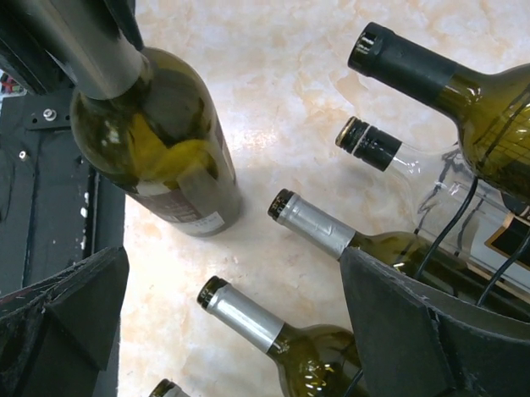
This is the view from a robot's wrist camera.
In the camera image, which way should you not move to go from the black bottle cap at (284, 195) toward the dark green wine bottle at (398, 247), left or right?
left
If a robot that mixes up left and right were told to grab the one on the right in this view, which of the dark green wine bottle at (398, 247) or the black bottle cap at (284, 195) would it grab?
the black bottle cap
